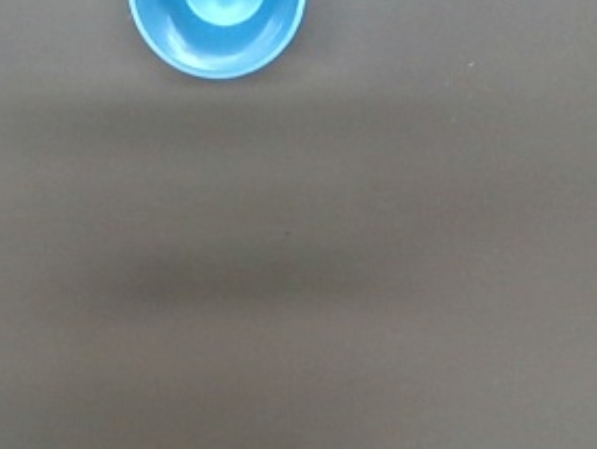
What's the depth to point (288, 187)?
The camera is 49.2 cm from point (288, 187).

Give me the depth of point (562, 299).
It's about 52.7 cm away.

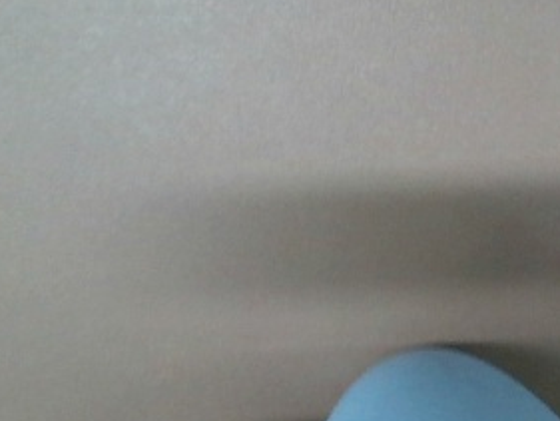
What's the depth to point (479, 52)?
The camera is 20.9 cm from point (479, 52).

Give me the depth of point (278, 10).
It's about 21.0 cm away.

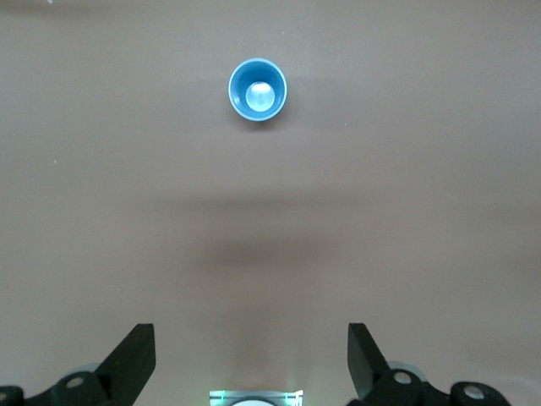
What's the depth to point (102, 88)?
The camera is 52.9 cm from point (102, 88).

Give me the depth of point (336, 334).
It's about 65.5 cm away.

